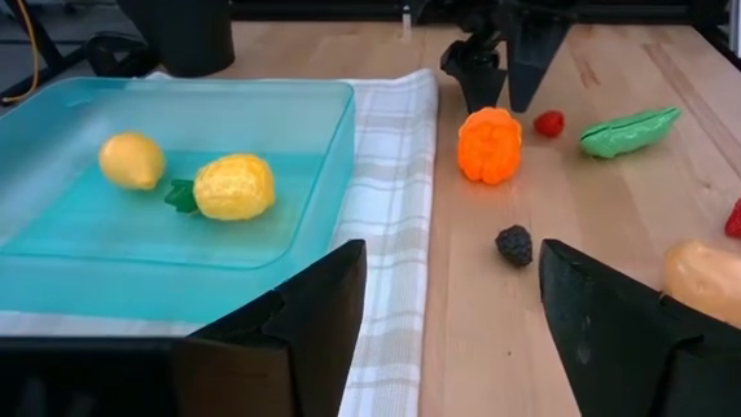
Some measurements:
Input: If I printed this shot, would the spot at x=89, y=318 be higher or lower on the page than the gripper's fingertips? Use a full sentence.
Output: The spot at x=89, y=318 is lower in the shot.
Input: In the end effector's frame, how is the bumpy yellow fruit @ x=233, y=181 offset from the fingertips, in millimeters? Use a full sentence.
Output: In the end effector's own frame, reaching the bumpy yellow fruit @ x=233, y=181 takes a move of 134 millimeters left, 36 millimeters down and 168 millimeters forward.
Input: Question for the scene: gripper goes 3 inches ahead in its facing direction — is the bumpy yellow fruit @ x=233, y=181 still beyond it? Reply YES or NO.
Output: YES
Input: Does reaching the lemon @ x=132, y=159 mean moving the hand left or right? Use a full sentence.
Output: The lemon @ x=132, y=159 lies to the gripper's left.
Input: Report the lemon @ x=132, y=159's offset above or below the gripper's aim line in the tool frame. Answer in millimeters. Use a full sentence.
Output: The up/down offset of the lemon @ x=132, y=159 from the tool axis, in the end effector's frame, is 32 millimeters down.
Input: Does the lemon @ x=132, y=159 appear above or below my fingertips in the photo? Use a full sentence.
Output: The lemon @ x=132, y=159 appears above the fingertips in the photo.
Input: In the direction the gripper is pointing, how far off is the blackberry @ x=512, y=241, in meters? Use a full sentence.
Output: The forward offset of the blackberry @ x=512, y=241 from the gripper's fingertips along the approach axis is 0.147 meters.
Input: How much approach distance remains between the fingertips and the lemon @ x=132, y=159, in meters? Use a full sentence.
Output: The forward offset of the lemon @ x=132, y=159 from the gripper's fingertips along the approach axis is 0.205 meters.
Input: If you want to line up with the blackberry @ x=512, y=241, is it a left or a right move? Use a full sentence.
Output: Aligning the TCP with the blackberry @ x=512, y=241 requires a shift to the right.
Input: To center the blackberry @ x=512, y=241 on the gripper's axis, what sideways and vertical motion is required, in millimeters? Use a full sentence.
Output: The in-plane displacement from the gripper axis to the blackberry @ x=512, y=241 amounts to 51 millimeters right and 69 millimeters down.
